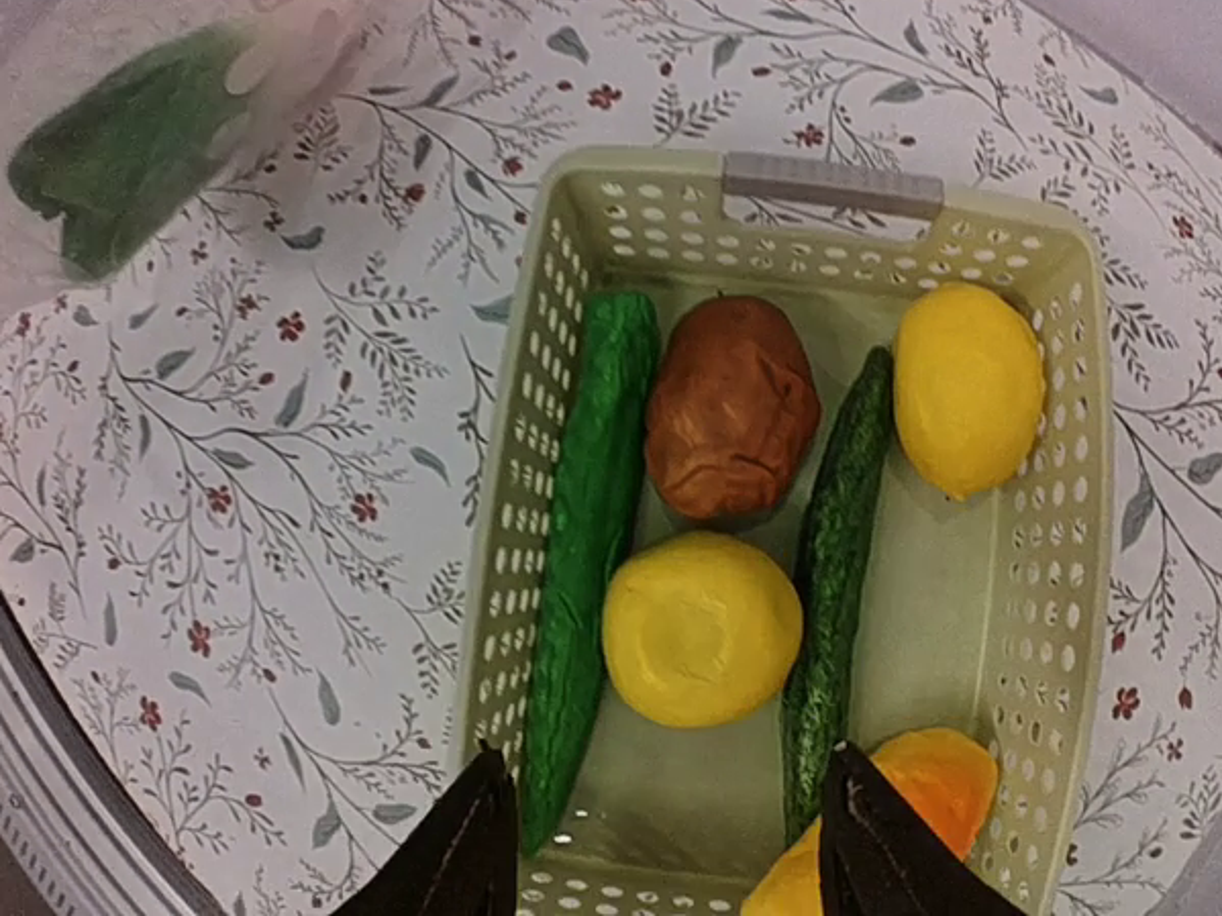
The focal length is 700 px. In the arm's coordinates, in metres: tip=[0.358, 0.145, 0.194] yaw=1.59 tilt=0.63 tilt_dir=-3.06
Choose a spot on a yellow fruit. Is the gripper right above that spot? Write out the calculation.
Yellow fruit: at (700, 615)
Spot straight below the gripper: (681, 651)
Error right in the image: about 0.006 m
Error up in the image: about 0.013 m
Image right, in the arm's axes = (cos(yaw), sin(yaw)) = (cos(1.59), sin(1.59)) = (-0.019, 1.000)
Image up, in the arm's axes = (-sin(yaw), cos(yaw)) = (-1.000, -0.019)
Move = error right * image right + error up * image up = 0.006 * (-0.019, 1.000) + 0.013 * (-1.000, -0.019) = (-0.013, 0.006) m
New position = tip + move = (0.358, 0.145) + (-0.013, 0.006) = (0.345, 0.151) m
Distance to move = sqrt((-0.013)^2 + 0.006^2) = 0.014 m
Lined up (within 0.02 m)? 0.014 < 0.02, so yes
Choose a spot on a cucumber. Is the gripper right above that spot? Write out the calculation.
Cucumber: at (600, 458)
Spot straight below the gripper: (681, 651)
Error right in the image: about -0.031 m
Error up in the image: about 0.070 m
Image right, in the arm's axes = (cos(yaw), sin(yaw)) = (cos(1.59), sin(1.59)) = (-0.019, 1.000)
Image up, in the arm's axes = (-sin(yaw), cos(yaw)) = (-1.000, -0.019)
Move = error right * image right + error up * image up = -0.031 * (-0.019, 1.000) + 0.070 * (-1.000, -0.019) = (-0.069, -0.032) m
New position = tip + move = (0.358, 0.145) + (-0.069, -0.032) = (0.289, 0.113) m
Distance to move = sqrt((-0.069)^2 + (-0.032)^2) = 0.076 m
Lined up (within 0.02 m)? 0.076 >= 0.02, so no
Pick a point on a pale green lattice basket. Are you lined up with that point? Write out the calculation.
Pale green lattice basket: at (986, 588)
Spot straight below the gripper: (681, 651)
Error right in the image: about 0.131 m
Error up in the image: about 0.011 m
Image right, in the arm's axes = (cos(yaw), sin(yaw)) = (cos(1.59), sin(1.59)) = (-0.019, 1.000)
Image up, in the arm's axes = (-sin(yaw), cos(yaw)) = (-1.000, -0.019)
Move = error right * image right + error up * image up = 0.131 * (-0.019, 1.000) + 0.011 * (-1.000, -0.019) = (-0.013, 0.131) m
New position = tip + move = (0.358, 0.145) + (-0.013, 0.131) = (0.345, 0.276) m
Distance to move = sqrt((-0.013)^2 + 0.131^2) = 0.132 m
Lined up (within 0.02 m)? 0.132 >= 0.02, so no
